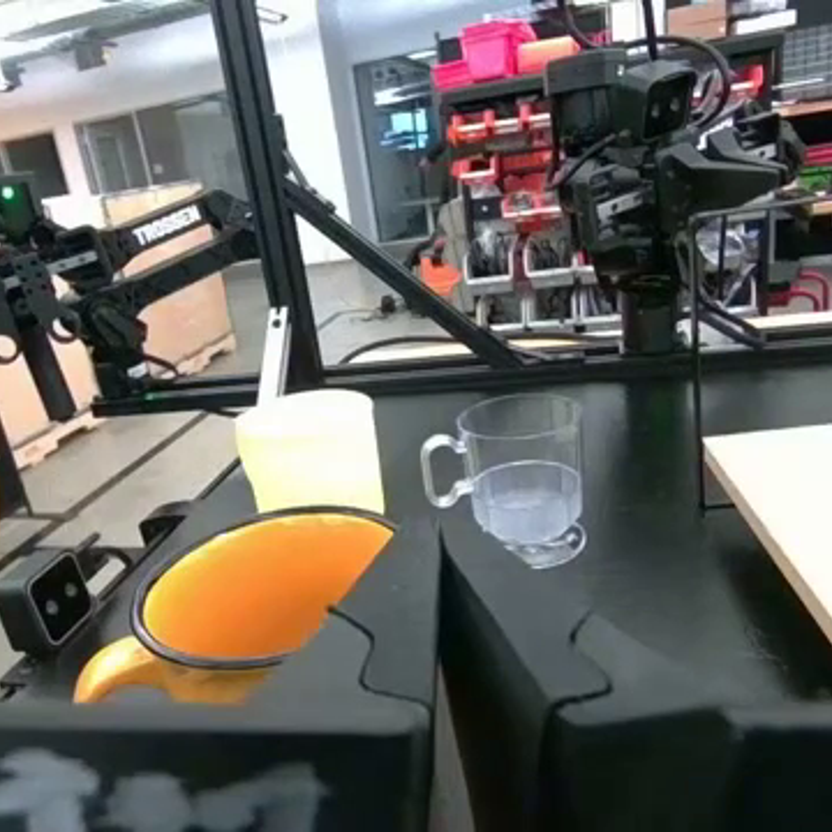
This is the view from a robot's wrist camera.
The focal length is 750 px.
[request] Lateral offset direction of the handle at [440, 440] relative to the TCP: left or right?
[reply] right
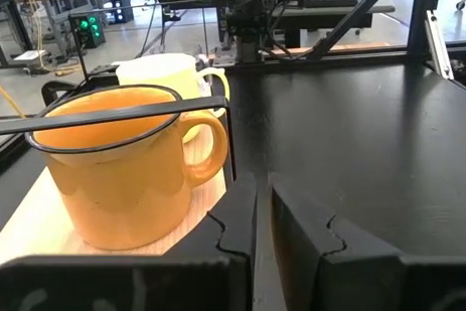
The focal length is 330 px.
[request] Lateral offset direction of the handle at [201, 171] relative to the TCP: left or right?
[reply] left
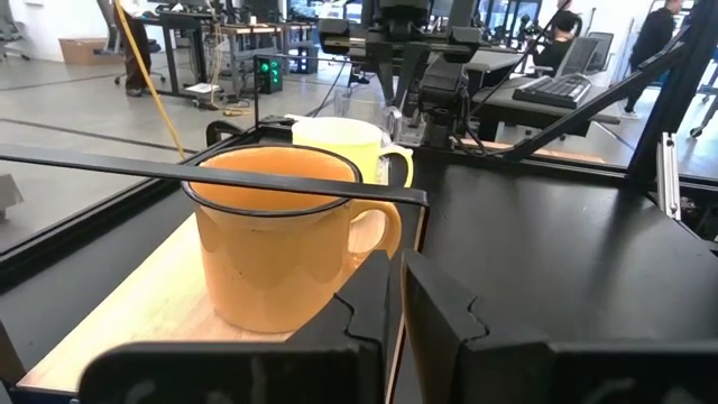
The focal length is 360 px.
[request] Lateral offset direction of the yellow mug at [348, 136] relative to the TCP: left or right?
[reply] left
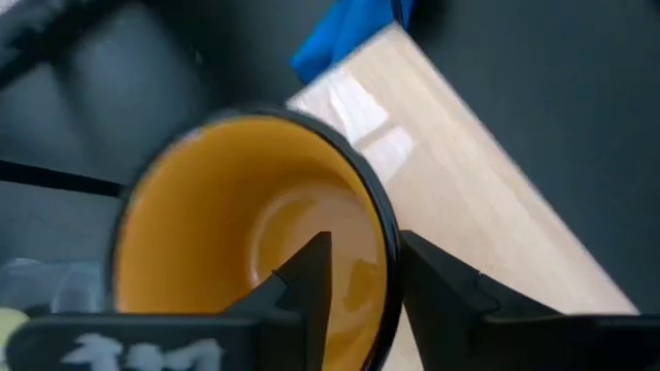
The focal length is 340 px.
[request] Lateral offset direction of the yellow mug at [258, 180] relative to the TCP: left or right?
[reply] left
